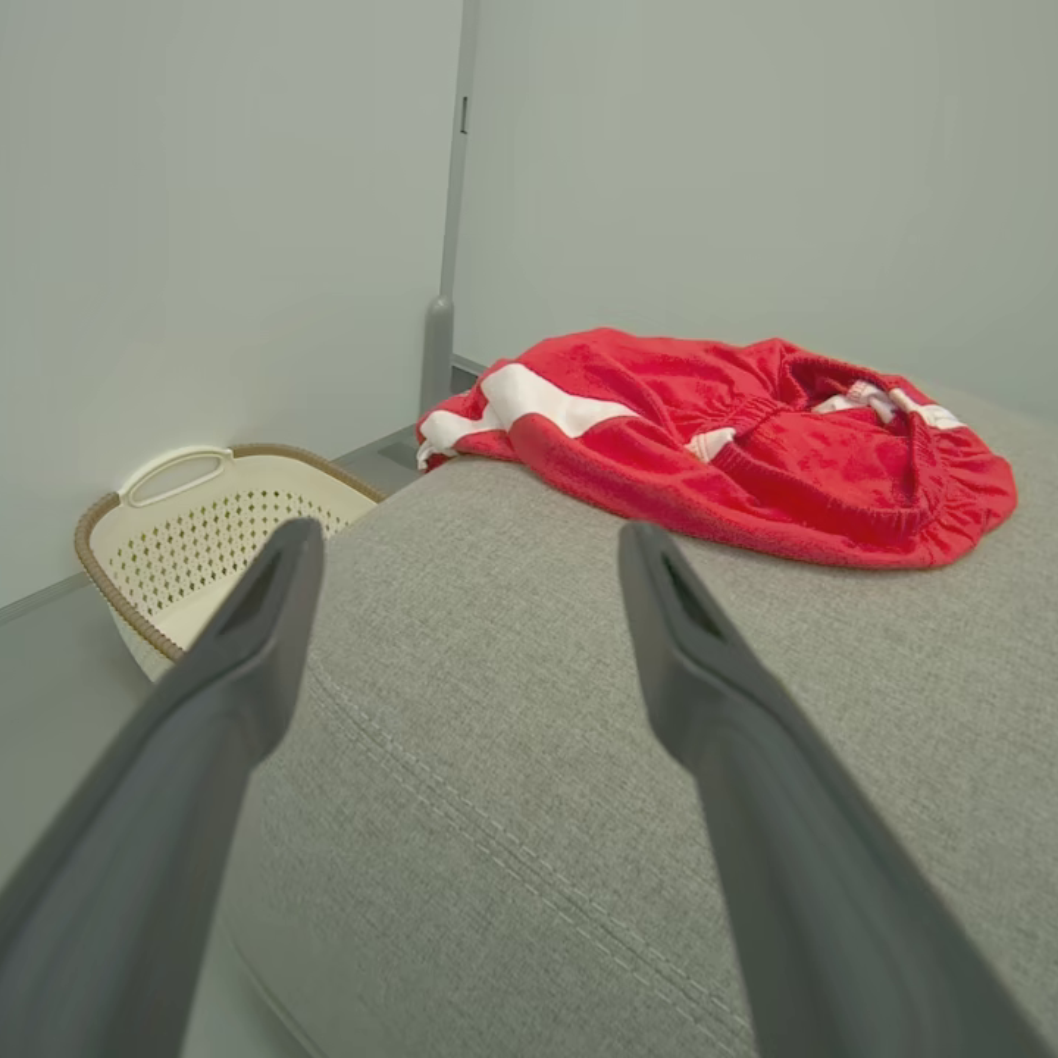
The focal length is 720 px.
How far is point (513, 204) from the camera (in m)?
0.991
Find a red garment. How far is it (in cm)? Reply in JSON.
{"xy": [706, 443], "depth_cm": 33.8}
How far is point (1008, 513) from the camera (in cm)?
33.9
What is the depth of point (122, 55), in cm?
48.8
